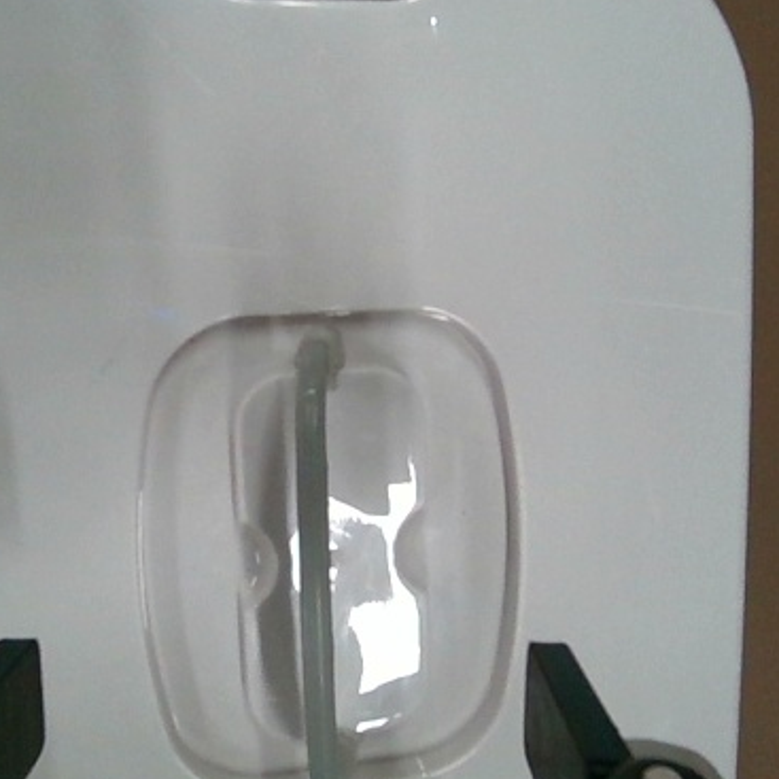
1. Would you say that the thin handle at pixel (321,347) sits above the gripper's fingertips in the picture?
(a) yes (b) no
(a)
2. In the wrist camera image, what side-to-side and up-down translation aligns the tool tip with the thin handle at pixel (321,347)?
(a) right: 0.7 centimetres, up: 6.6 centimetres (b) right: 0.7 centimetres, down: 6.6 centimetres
(a)
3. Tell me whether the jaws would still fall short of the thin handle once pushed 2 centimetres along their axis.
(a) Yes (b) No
(a)
